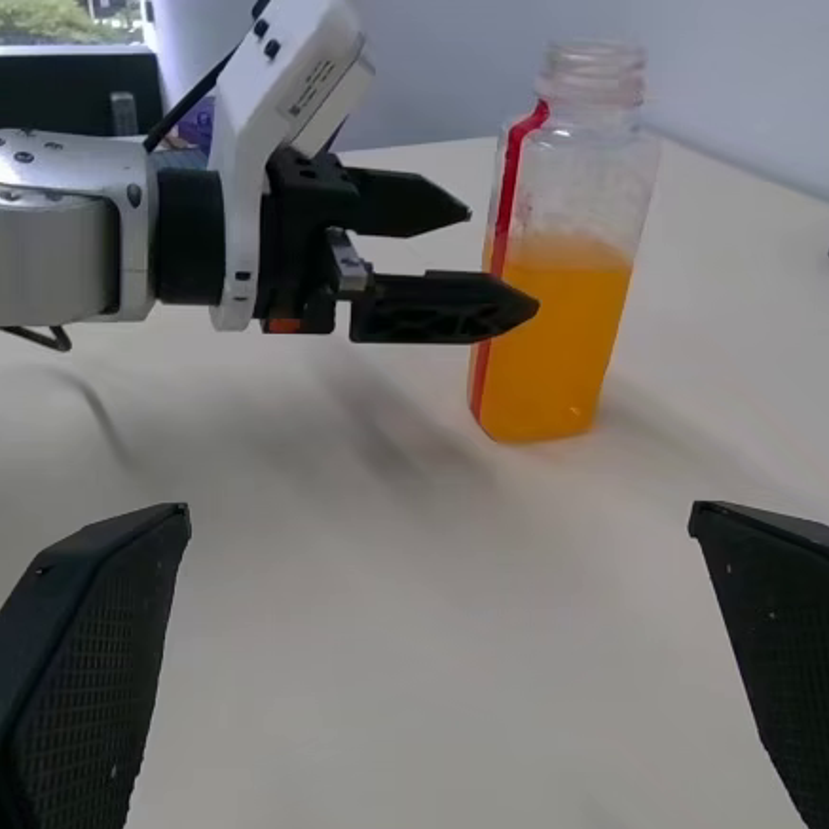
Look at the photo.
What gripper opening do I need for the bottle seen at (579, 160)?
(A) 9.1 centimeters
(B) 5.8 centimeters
(B) 5.8 centimeters
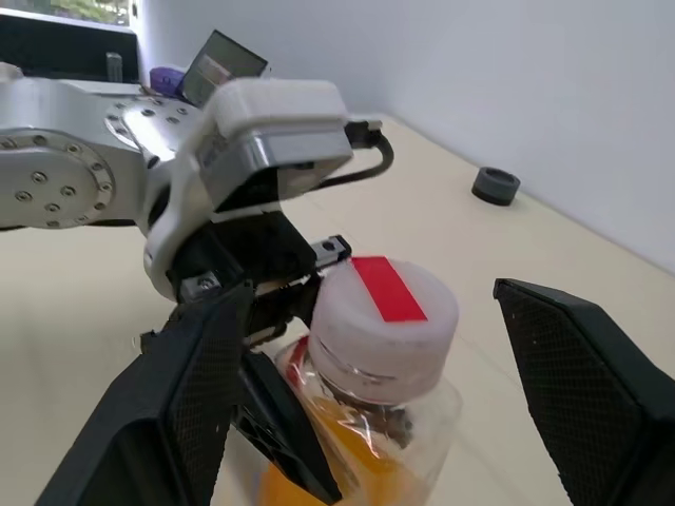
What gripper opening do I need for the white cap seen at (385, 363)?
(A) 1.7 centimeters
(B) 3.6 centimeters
(B) 3.6 centimeters
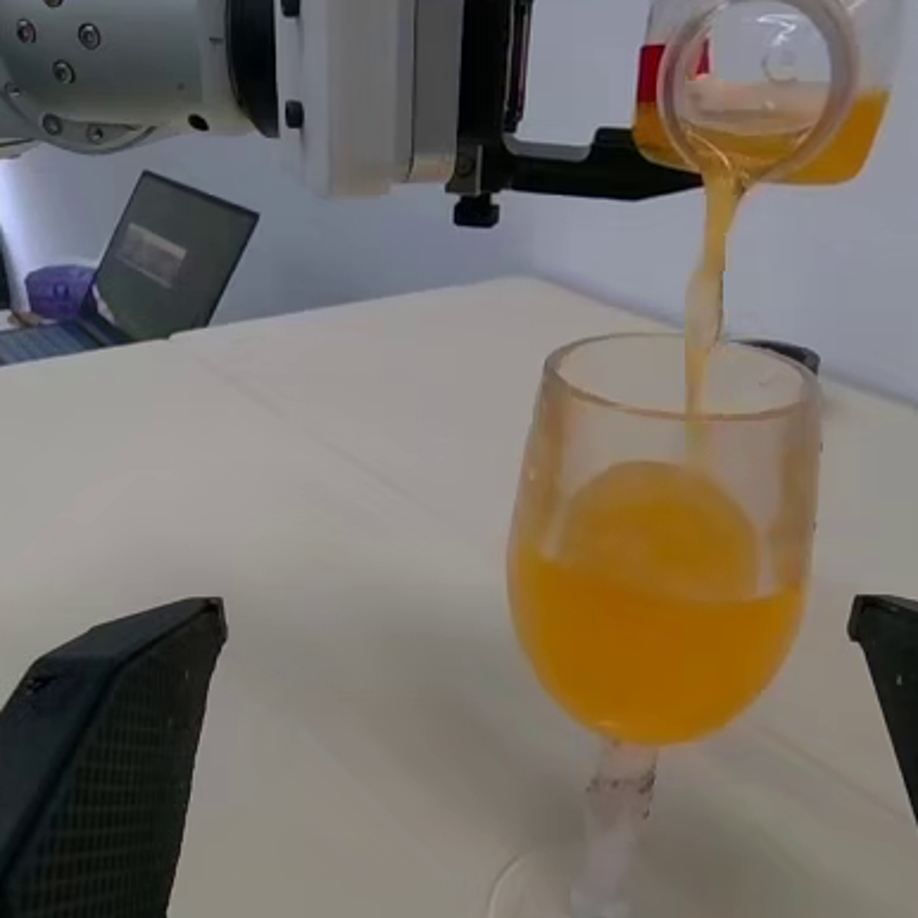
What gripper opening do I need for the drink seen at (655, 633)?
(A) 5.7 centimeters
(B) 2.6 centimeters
(A) 5.7 centimeters
